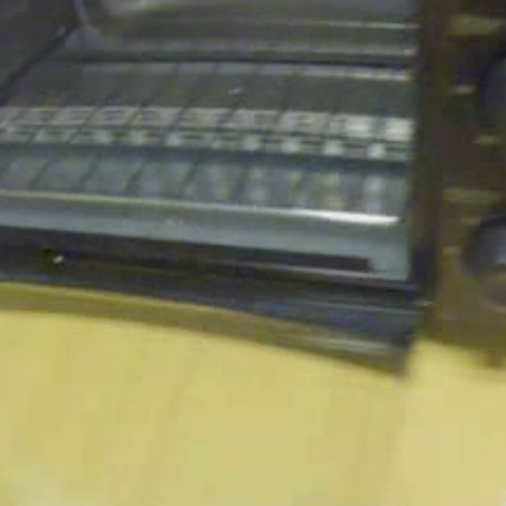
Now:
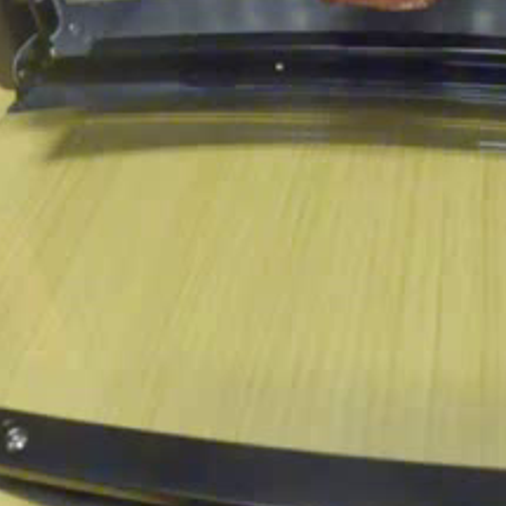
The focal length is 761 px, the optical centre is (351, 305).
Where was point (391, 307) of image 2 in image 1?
[88, 454]
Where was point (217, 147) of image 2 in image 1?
[22, 311]
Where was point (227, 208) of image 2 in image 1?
[13, 366]
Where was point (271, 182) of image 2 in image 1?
[46, 347]
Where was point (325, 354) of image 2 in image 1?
[39, 482]
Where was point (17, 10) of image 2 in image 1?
out of view
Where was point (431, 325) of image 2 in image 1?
[107, 470]
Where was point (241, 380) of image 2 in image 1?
out of view
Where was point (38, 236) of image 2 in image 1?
out of view
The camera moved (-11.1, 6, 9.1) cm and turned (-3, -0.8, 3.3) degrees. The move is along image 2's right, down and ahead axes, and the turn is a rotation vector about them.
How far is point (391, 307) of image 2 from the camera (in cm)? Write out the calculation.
Match in image 1: (88, 454)
Lens distortion: too large to triangulate
Depth by eye ≈ 20.7 cm
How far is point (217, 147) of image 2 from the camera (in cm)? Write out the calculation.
Match in image 1: (22, 311)
Lens distortion: too large to triangulate
Depth by eye ≈ 26.7 cm
